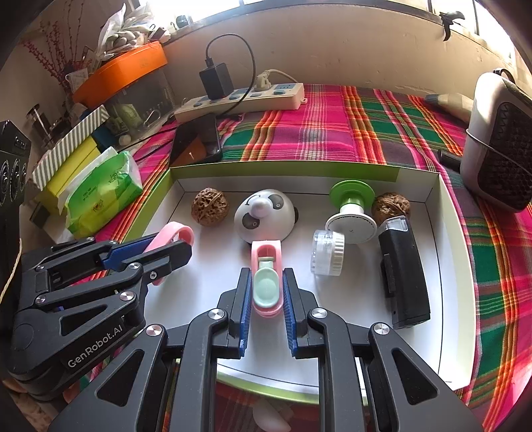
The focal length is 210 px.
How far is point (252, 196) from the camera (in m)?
0.15
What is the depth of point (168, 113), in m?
0.44
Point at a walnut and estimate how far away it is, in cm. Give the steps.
Location: (209, 206)
Edge pixels: (203, 225), (217, 190)
Apparent span = √((217 − 203)² + (225 − 190)²) = 38 px
Physical span ≈ 3.0 cm
Distance from the camera = focal length × physical span ÷ apparent span = 210 × 3.0 ÷ 38 = 16.6 cm
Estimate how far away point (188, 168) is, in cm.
17.6
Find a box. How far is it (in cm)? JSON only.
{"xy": [268, 366], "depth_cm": 9.9}
